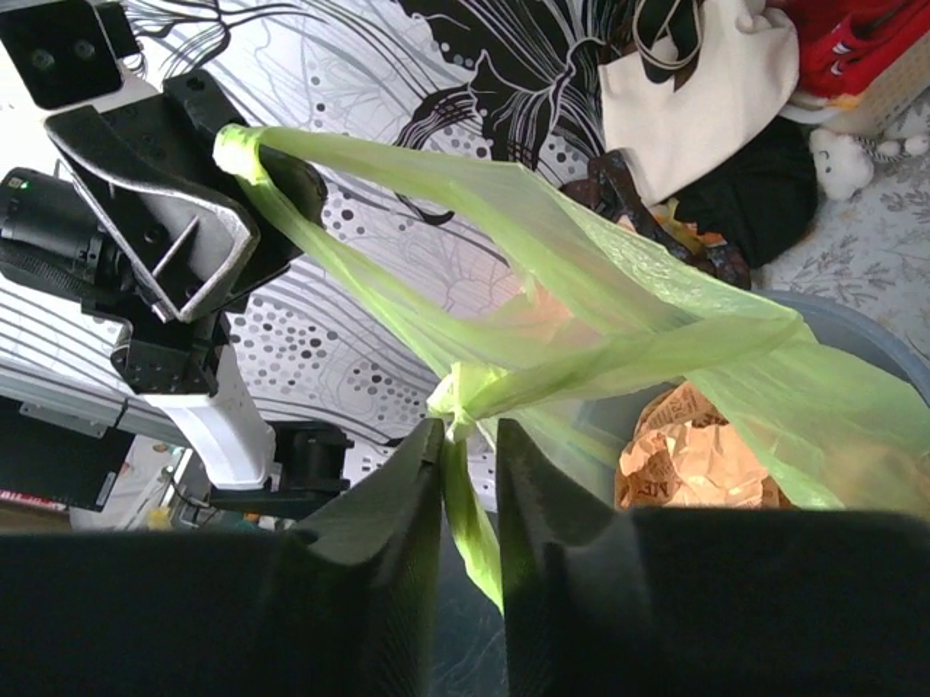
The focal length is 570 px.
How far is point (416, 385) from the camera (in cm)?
94.9
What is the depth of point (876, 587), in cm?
3.2
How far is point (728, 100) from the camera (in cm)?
61.9
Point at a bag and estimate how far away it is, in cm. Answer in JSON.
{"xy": [673, 134], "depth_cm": 71.6}
